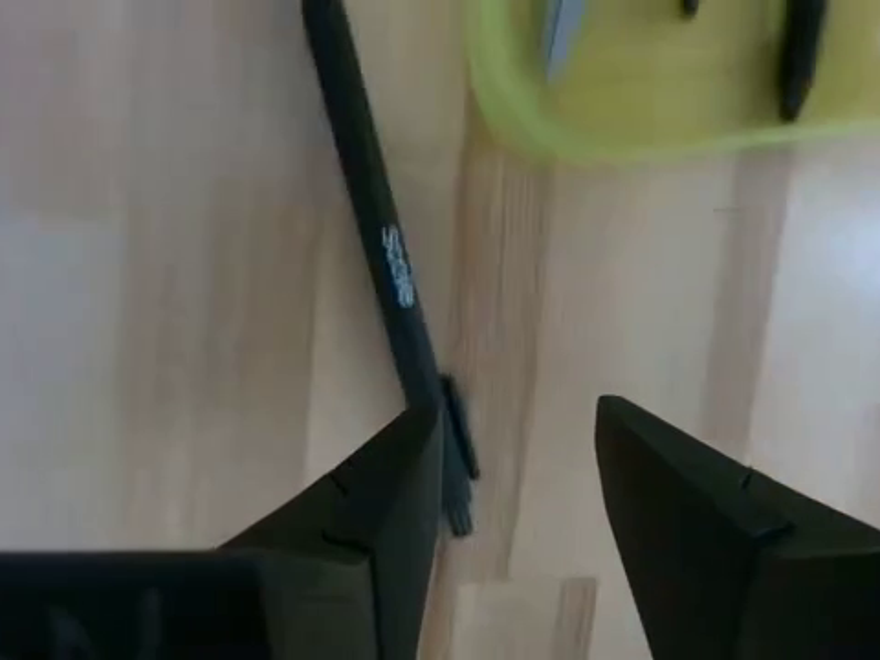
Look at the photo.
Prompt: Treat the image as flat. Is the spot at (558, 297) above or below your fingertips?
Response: above

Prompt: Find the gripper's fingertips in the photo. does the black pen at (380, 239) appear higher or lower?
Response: higher

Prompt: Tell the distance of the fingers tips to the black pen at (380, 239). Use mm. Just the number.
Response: 63

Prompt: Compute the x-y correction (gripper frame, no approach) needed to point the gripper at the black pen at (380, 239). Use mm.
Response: left: 34 / up: 26

